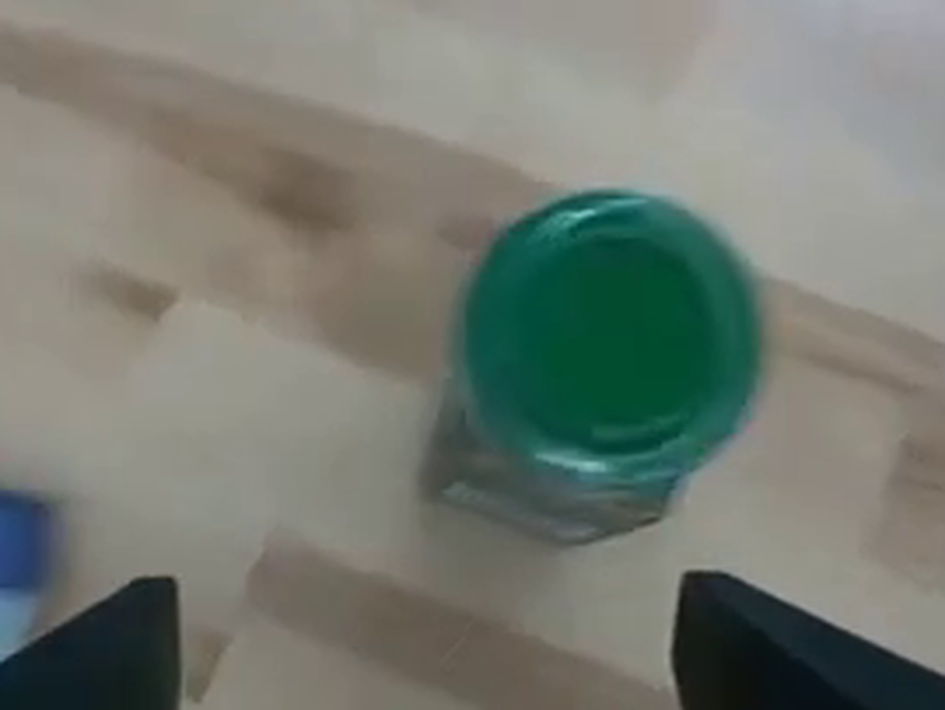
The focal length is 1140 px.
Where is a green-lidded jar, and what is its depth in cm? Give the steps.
Position in the image: (607, 344)
Opposite edges: (457, 314), (742, 422)
Apparent span = √((742 − 457)² + (422 − 314)²) = 305 px
Physical span ≈ 4.3 cm
Depth = focal length × physical span / apparent span = 1140 × 4.3 / 305 = 16.1 cm
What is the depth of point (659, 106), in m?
0.278
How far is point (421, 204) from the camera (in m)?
0.277
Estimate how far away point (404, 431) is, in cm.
27.0
